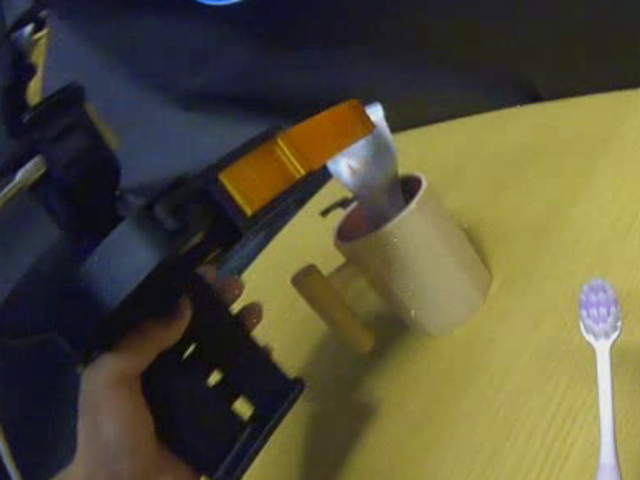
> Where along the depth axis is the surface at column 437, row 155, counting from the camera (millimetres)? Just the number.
609
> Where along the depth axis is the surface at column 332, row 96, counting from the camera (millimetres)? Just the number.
748
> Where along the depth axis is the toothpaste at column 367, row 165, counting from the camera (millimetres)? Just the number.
348
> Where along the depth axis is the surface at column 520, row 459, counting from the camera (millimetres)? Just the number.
251
